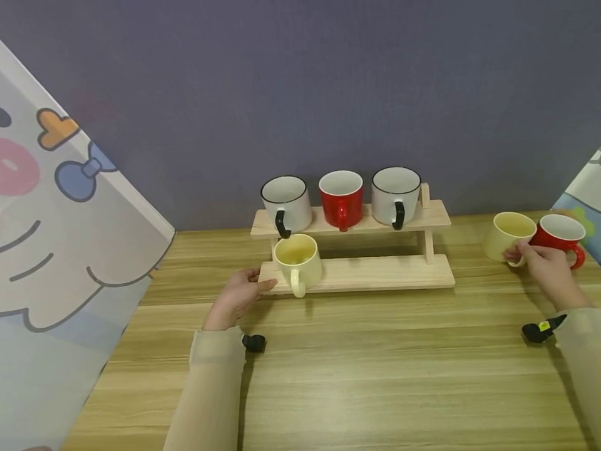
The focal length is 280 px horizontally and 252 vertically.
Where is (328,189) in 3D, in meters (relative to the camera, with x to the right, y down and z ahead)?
(0.051, -0.072, 0.504)

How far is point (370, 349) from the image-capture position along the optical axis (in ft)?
1.623

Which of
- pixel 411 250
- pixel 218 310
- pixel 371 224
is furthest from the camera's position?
pixel 411 250

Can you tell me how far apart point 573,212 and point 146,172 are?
965 mm

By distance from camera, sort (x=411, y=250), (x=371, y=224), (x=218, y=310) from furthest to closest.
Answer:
1. (x=411, y=250)
2. (x=371, y=224)
3. (x=218, y=310)

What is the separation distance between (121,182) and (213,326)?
39.1 centimetres

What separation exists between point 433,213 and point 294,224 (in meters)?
0.275

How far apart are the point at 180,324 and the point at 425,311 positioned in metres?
0.494

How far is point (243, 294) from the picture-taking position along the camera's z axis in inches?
20.35

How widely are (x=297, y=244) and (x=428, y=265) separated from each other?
27.3cm

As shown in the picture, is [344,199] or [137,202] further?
[137,202]

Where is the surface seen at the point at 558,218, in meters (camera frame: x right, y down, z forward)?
(0.518, -0.015, 0.509)

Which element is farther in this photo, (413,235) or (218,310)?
(413,235)

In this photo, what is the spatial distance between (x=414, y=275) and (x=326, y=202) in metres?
0.239

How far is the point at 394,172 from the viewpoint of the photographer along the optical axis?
51.6 centimetres

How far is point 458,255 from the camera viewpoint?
605 millimetres

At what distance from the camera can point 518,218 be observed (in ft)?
1.725

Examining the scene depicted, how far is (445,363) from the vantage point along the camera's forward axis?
0.453 metres

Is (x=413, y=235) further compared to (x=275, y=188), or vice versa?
(x=413, y=235)

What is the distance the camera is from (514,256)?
525mm

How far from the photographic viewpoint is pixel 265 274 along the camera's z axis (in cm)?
60.6

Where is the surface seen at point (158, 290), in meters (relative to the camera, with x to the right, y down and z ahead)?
(-0.316, 0.161, 0.681)

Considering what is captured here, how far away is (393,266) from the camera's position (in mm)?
560
